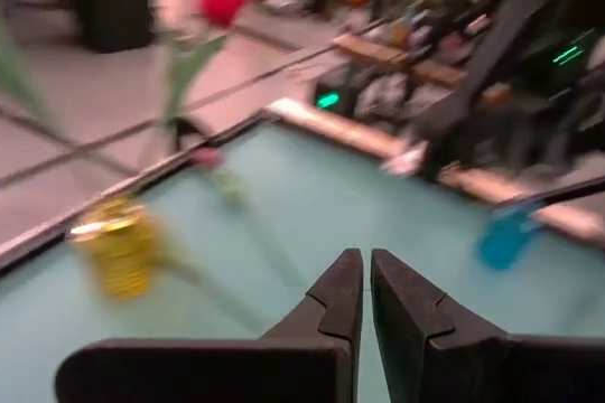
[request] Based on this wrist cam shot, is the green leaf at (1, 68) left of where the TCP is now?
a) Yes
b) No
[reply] a)
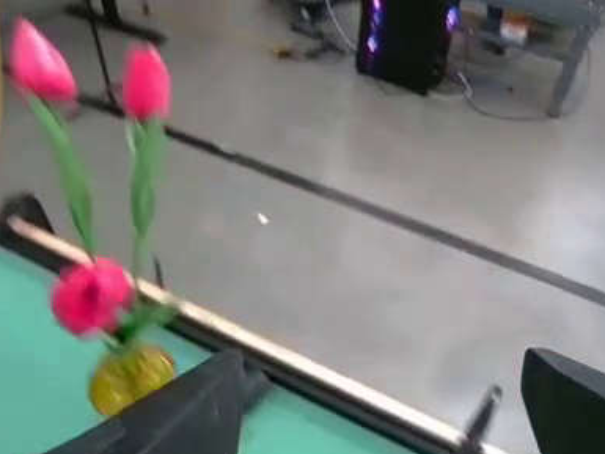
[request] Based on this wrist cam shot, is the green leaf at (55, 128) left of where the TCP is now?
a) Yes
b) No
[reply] a)
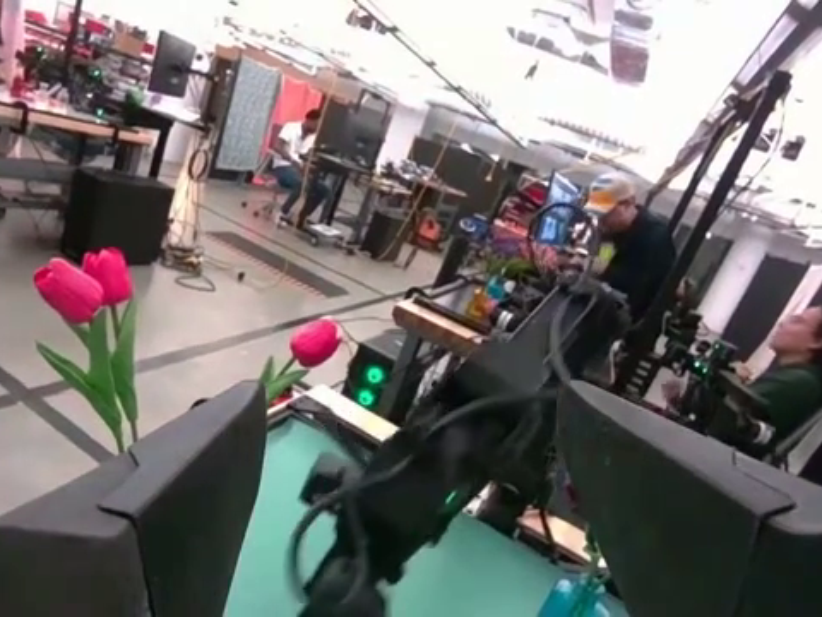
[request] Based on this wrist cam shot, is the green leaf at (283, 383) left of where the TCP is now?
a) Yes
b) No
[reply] a)
